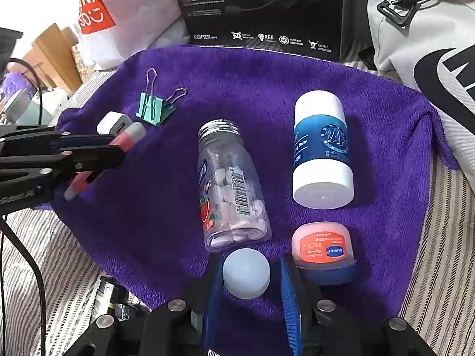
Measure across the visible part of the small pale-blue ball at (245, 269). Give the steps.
Actual size ~ 2.4 cm
Edge pixels: (243, 248), (249, 299)
Size in pixels = sqrt((249 - 243)**2 + (299 - 248)**2) = 51 px
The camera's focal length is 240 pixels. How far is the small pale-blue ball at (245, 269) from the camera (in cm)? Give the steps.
Distance = focal length * actual size / size in pixels = 240 * 2.4 / 51 = 11.3 cm
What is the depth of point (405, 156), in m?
0.14
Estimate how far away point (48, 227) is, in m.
0.19
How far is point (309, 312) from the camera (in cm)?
7.5
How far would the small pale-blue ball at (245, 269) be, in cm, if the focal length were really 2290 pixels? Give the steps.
Distance = focal length * actual size / size in pixels = 2290 * 2.4 / 51 = 107.8 cm
